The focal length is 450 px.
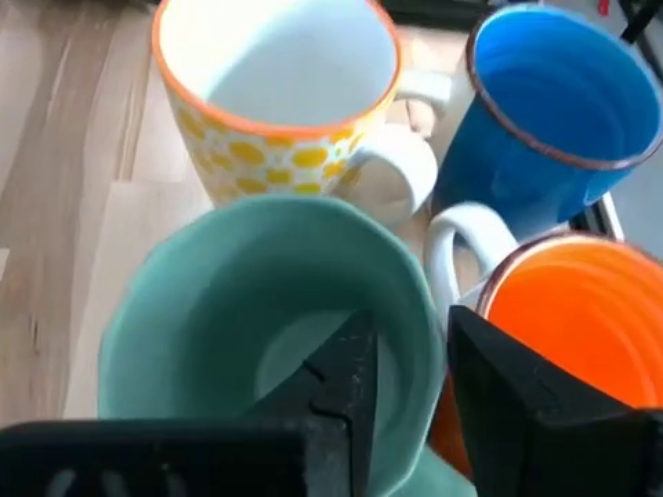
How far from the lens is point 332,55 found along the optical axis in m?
0.173

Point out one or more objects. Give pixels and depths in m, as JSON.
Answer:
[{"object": "orange mug", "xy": [601, 332], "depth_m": 0.157}, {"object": "blue mug", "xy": [565, 102], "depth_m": 0.210}]

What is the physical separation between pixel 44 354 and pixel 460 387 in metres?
0.235

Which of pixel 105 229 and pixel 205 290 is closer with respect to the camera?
pixel 205 290

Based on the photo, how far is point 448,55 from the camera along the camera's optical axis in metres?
0.382

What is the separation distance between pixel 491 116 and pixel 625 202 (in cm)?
154.6

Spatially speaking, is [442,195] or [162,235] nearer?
[442,195]

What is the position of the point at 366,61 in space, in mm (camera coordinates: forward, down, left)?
(165, -69, -13)

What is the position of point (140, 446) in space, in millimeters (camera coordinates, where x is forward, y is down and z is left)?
(36, 15, 15)

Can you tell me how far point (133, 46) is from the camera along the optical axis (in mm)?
342

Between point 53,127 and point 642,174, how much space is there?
1.728m

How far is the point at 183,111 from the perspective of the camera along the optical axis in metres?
0.146

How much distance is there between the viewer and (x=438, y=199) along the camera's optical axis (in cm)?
22.2

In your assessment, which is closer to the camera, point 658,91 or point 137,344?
point 137,344

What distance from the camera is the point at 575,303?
0.156 metres

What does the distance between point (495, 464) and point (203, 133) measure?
0.125 meters

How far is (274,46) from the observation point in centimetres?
17.8

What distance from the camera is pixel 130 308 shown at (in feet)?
0.354
